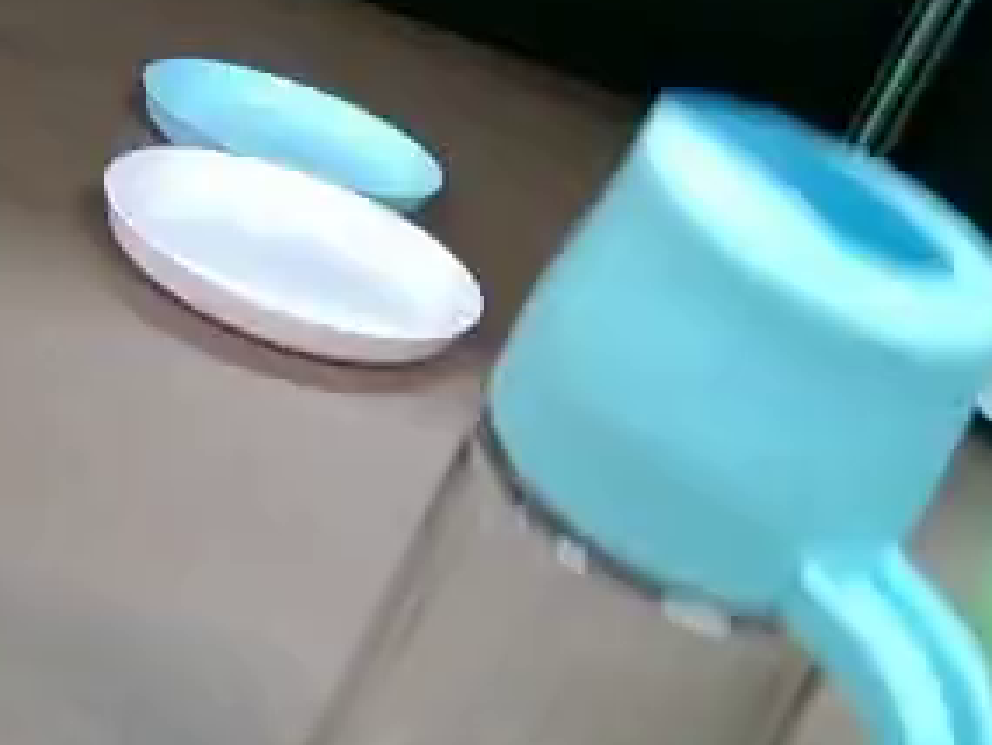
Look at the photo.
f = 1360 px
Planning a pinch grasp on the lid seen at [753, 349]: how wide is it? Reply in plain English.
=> Around 6.0 centimeters, I'd say.
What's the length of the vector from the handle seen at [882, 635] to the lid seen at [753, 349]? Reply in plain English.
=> Close to 4.3 centimeters.
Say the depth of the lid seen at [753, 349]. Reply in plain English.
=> Maybe 17.4 centimeters.
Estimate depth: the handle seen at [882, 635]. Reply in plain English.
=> Maybe 18.0 centimeters.
